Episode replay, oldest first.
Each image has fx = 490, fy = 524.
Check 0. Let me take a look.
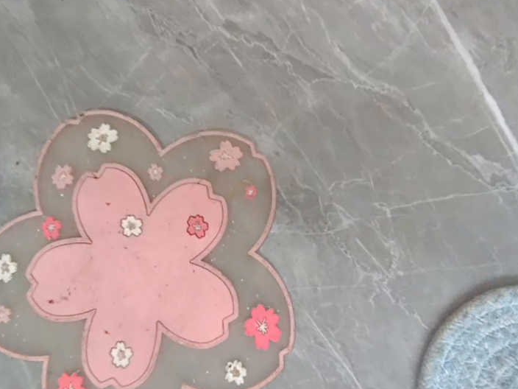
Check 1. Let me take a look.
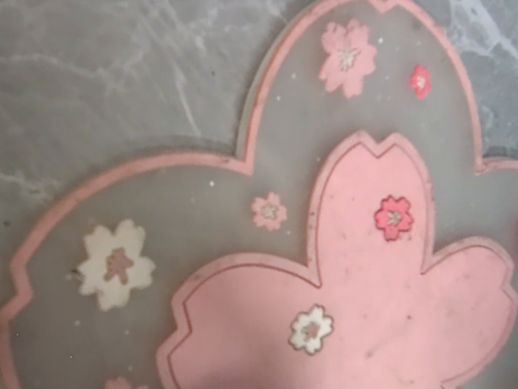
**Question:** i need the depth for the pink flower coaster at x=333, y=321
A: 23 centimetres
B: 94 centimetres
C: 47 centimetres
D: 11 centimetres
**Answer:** D

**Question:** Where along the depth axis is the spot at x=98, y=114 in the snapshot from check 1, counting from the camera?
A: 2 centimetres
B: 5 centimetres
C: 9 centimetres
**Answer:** C

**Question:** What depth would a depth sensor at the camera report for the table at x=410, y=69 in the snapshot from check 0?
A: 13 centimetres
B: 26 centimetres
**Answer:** B

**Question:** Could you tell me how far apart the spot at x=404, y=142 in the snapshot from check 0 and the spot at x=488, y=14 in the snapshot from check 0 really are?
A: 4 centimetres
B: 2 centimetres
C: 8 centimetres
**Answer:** C

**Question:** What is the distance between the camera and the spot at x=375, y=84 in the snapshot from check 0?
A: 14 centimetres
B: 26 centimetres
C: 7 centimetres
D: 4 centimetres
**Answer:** B

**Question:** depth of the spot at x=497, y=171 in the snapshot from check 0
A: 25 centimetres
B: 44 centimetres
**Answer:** A

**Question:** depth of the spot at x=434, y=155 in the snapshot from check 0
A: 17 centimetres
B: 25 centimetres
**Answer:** B

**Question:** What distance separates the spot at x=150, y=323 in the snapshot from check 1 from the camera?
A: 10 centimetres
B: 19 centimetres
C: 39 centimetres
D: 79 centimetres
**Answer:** A

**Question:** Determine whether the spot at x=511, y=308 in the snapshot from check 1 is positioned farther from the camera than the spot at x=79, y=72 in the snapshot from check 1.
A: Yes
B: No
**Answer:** A

